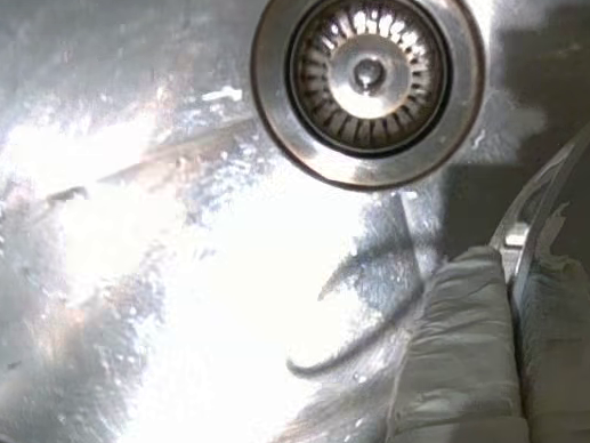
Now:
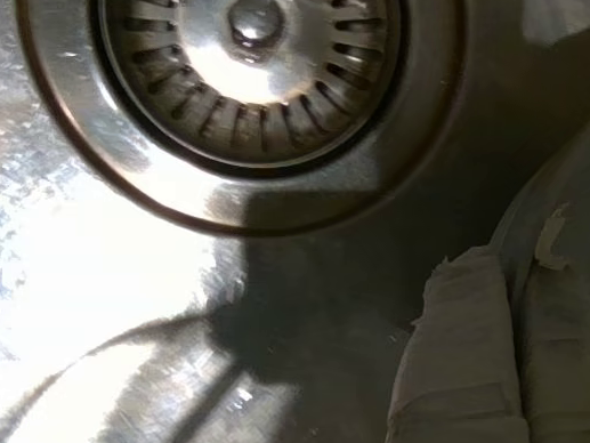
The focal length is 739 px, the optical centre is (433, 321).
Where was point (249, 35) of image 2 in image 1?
[365, 81]
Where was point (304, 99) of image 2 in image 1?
[395, 115]
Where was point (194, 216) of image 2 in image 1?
[334, 180]
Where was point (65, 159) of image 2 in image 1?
[271, 150]
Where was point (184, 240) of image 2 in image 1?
[329, 193]
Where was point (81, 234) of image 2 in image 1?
[276, 189]
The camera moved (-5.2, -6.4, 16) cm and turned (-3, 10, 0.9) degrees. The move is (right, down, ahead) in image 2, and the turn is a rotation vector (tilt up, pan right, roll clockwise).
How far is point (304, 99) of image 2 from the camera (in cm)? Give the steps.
Same point in image 1: (395, 115)
Lens distortion: small
With the camera's turn undone = (395, 115) rotated by (3, -10, -0.9) degrees = (258, 68)
Shift in x = 258 - 304 = -46 px
Pixels from centre = 258 - 433 = -175 px
Depth = (focal length * move right - pixels from centre * move ahead) / shift = (739 * (-5.2) - (-175) * 16) / (-46) = (-3842.8 - (-2800)) / (-46) = -1042.8 / (-46) = 22.7 cm
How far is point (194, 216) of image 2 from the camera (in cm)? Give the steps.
Same point in image 1: (334, 180)
Lens distortion: small
With the camera's turn undone = (334, 180) rotated by (3, -10, -0.9) degrees = (193, 135)
Shift in y = 135 - 216 = -81 px
Pixels from centre = 135 - 321 = -186 px
Depth = (focal length * move down - pixels from centre * move ahead) / shift = (739 * (-6.4) - (-186) * 16) / (-81) = (-4729.6 - (-2976)) / (-81) = -1753.6 / (-81) = 21.6 cm
